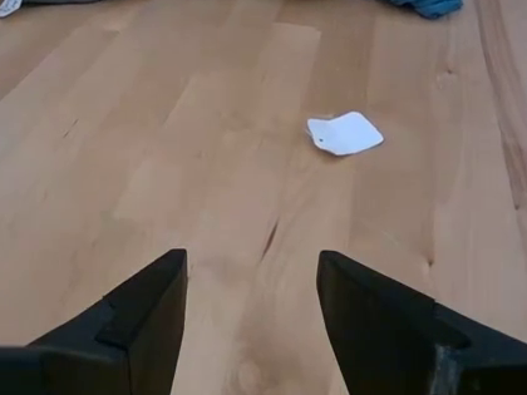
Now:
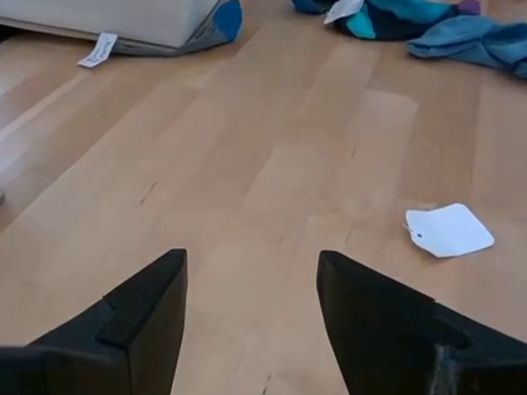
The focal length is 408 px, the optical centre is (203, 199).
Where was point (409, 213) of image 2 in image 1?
[311, 122]
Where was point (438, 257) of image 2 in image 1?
[337, 155]
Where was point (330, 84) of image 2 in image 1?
[242, 20]
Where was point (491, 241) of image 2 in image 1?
[381, 139]
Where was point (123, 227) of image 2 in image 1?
[49, 160]
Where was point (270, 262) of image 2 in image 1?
[190, 175]
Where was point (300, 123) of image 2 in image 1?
[214, 55]
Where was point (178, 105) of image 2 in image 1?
[96, 48]
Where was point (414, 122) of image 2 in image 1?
[317, 48]
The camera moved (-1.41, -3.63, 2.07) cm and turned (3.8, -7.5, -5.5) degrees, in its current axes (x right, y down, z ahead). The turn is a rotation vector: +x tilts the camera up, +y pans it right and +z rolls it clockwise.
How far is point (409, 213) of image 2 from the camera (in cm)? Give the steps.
Same point in image 1: (311, 122)
Lens distortion: small
Without the rotation = (311, 122) rotated by (-3.8, 7.5, 5.5) degrees = (375, 161)
Parallax in y = 161 - 213 = -52 px
Pixels from centre = 161 - 199 = -38 px
Depth = (focal length × move down - pixels from centre × move ahead) / parallax = (408 × (-3.63) - (-38) × 2.07) / (-52) = (-1481.04 - (-78.66)) / (-52) = -1402.38 / (-52) = 27.0 cm
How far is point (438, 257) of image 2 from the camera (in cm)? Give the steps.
Same point in image 1: (337, 155)
Lens distortion: small
Without the rotation = (337, 155) rotated by (-3.8, 7.5, 5.5) degrees = (401, 197)
Parallax in y = 197 - 257 = -60 px
Pixels from centre = 197 - 199 = -2 px
Depth = (focal length × move down - pixels from centre × move ahead) / parallax = (408 × (-3.63) - (-2) × 2.07) / (-60) = (-1481.04 - (-4.14)) / (-60) = -1476.9 / (-60) = 24.6 cm
